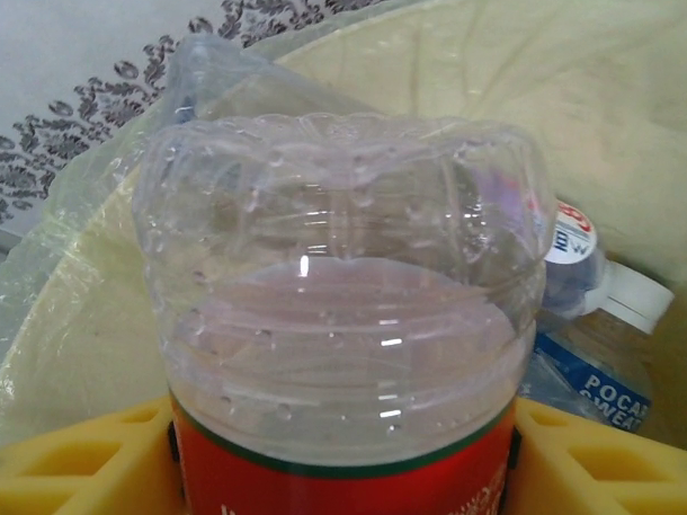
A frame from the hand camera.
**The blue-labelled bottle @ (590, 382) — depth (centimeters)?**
18.0 cm

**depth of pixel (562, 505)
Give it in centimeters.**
6.3 cm

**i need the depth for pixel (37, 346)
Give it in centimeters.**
14.3 cm

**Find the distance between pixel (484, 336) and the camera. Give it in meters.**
0.066 m

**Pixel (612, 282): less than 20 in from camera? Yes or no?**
yes

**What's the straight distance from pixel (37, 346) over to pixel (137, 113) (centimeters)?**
22.3 cm

